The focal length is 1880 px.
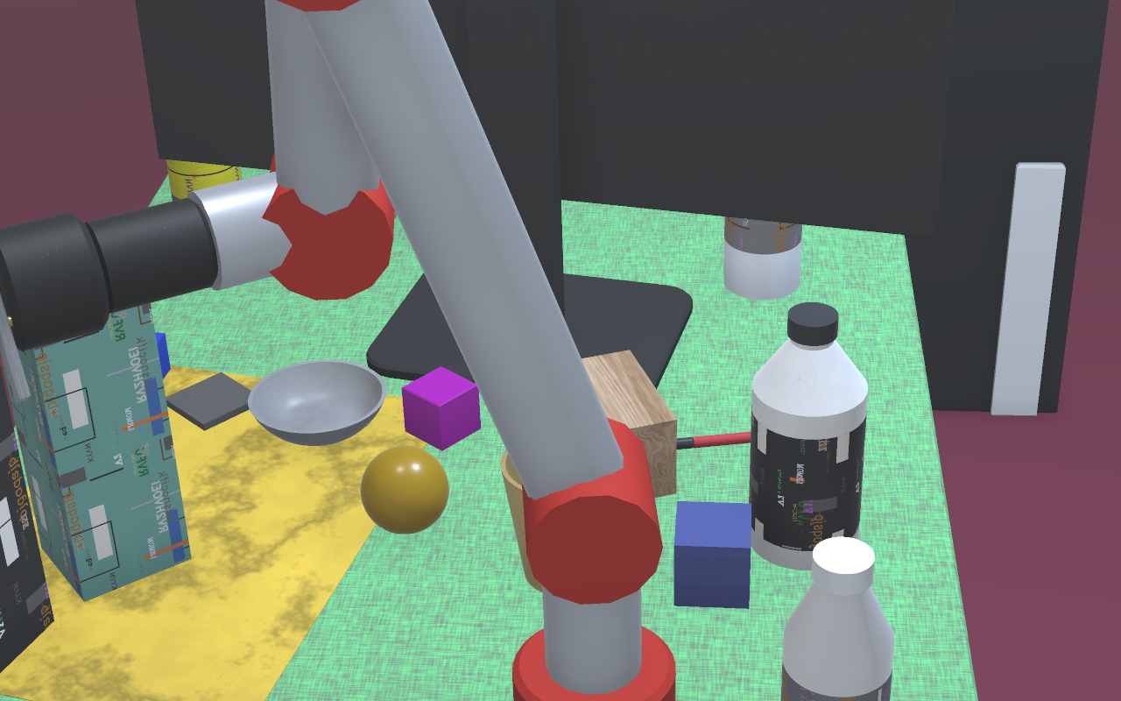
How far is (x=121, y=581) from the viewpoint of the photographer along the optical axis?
1172 millimetres

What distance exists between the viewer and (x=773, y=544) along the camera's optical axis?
1.169 meters

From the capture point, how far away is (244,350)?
1.421m

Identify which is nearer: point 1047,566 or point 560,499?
point 560,499

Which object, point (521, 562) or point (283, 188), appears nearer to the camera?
point (283, 188)

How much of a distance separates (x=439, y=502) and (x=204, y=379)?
10.62 inches

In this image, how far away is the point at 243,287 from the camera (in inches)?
59.34

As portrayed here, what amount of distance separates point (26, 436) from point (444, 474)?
0.258m

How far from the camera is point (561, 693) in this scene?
102.5 centimetres

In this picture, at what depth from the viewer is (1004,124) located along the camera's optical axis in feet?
8.218

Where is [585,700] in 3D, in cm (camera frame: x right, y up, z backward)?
(1.4, -19.0, -102.0)

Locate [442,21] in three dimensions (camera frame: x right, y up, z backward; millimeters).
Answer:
(-82, 229, -1312)

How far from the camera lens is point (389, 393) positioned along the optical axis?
1363 mm

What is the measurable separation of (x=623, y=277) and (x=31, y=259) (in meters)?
0.666

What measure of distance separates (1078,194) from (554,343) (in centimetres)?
178.4

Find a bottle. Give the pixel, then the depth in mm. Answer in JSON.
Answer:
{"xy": [806, 442], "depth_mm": 1121}

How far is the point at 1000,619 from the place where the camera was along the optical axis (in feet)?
7.655

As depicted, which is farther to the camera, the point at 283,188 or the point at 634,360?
the point at 634,360

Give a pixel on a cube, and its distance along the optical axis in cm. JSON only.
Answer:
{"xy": [712, 555], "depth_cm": 112.1}
